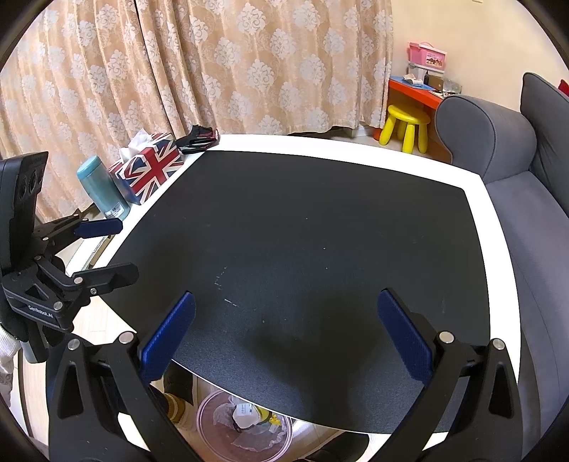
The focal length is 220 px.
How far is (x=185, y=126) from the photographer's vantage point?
0.974 metres

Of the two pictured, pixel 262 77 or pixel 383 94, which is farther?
pixel 383 94

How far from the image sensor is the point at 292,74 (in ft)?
3.114

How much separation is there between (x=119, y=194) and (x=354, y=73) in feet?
4.093

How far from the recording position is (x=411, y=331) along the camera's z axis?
0.238ft

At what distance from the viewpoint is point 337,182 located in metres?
0.392

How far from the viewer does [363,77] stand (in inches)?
40.06

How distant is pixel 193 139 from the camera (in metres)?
0.529

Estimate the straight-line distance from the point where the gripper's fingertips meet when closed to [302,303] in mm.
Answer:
134

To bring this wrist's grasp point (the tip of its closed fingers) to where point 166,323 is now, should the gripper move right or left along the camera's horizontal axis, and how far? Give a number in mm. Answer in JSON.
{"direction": "left", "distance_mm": 52}

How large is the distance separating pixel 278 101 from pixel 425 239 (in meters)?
1.071

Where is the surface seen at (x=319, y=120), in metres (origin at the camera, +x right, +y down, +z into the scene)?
(0.204, -0.643, 1.155)

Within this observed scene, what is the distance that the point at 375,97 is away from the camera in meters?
1.089

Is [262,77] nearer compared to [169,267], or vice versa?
[169,267]

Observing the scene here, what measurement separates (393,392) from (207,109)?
1.246 meters

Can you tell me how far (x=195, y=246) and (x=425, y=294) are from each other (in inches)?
13.49

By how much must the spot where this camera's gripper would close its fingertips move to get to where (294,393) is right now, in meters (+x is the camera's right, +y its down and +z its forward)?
(0.009, 0.135, 0.053)

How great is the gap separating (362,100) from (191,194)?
1.241 metres

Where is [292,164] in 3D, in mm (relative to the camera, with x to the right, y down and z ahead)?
(16, -138, 445)

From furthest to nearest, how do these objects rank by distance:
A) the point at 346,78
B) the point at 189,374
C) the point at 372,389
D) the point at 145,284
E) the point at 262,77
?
the point at 346,78 → the point at 262,77 → the point at 189,374 → the point at 145,284 → the point at 372,389

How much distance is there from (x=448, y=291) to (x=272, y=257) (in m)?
0.255

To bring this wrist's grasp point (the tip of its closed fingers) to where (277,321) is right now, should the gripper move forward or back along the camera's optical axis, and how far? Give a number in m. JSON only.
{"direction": "forward", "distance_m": 0.111}

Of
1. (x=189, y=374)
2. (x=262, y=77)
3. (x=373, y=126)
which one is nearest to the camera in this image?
(x=189, y=374)

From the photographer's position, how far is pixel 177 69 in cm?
73.2

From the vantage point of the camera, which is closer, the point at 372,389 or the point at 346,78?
the point at 372,389

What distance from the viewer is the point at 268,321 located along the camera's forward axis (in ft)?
0.789

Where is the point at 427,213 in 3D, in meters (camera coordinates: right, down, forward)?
(0.247, -0.028, 0.319)
